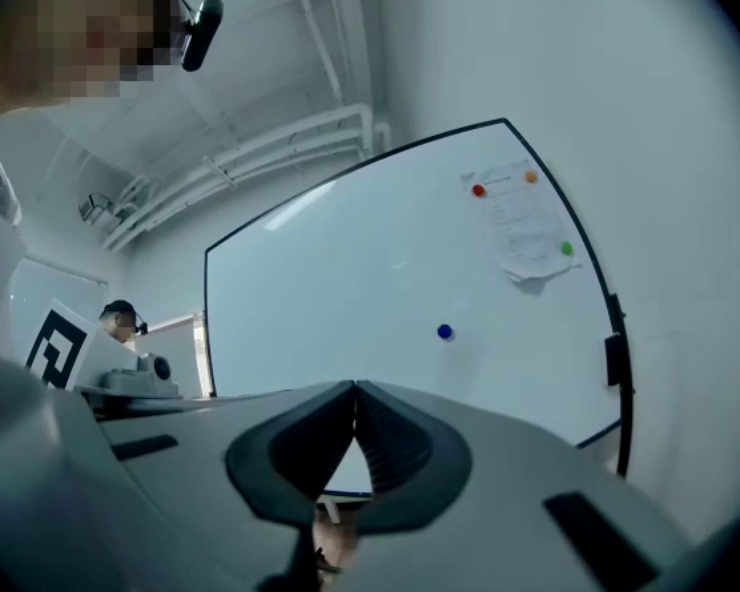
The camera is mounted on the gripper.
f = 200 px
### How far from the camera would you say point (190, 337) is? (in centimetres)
I'd say 148.0 centimetres.

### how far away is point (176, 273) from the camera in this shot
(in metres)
Depth: 1.609 metres.

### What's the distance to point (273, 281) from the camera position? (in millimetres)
Roughly 548 millimetres.

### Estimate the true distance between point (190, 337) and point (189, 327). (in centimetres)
Roughly 9.3 centimetres.

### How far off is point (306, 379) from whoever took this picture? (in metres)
The camera is 0.478 metres from point (306, 379).

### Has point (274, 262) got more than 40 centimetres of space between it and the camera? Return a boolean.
true

